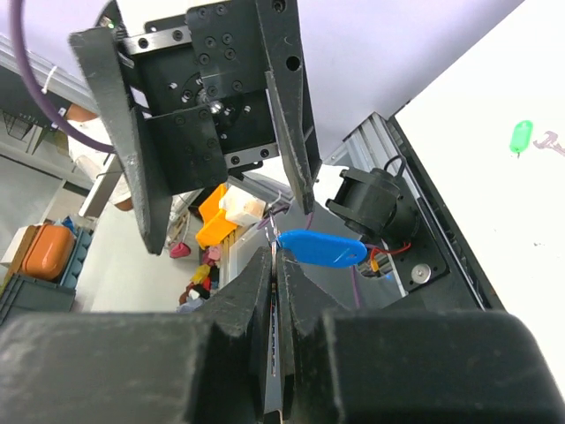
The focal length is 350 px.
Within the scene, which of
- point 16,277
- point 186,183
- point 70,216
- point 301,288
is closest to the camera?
point 301,288

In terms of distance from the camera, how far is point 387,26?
1.976 feet

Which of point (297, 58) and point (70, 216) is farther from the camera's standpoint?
point (70, 216)

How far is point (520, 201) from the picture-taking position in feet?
1.41

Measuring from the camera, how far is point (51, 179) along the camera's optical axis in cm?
269.9

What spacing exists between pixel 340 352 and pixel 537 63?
0.62 m

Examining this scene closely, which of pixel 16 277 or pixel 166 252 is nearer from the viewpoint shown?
pixel 16 277

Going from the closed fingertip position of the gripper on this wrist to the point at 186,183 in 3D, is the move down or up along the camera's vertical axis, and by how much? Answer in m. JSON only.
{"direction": "up", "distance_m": 0.036}

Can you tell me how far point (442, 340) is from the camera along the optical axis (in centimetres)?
3.2

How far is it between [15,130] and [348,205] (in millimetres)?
2783

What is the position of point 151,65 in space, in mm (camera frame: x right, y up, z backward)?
(-76, 85, -202)

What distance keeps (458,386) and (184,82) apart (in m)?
0.21

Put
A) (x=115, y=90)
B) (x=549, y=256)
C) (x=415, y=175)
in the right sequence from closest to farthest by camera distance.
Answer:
(x=115, y=90), (x=549, y=256), (x=415, y=175)

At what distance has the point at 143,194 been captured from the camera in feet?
0.51

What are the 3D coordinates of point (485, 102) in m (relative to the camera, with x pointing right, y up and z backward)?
(0.314, 0.165, -0.528)

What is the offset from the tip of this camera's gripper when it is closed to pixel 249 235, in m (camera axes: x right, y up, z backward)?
(-0.082, -0.048, -0.793)

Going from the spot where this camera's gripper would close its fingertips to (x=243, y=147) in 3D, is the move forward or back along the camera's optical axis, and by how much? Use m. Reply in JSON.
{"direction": "forward", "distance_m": 0.080}

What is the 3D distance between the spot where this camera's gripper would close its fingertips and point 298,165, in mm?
45

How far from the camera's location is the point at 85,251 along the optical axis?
236.3cm

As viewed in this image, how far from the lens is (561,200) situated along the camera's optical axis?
15.53 inches

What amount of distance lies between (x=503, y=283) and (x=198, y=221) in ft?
8.38

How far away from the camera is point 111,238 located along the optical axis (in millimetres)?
2521

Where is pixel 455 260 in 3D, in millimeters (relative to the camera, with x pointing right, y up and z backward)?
(237, -67, -468)

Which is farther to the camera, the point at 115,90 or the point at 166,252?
the point at 166,252

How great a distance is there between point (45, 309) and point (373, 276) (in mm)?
2030

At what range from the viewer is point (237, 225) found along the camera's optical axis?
100.3cm

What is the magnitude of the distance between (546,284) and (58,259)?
2.40m
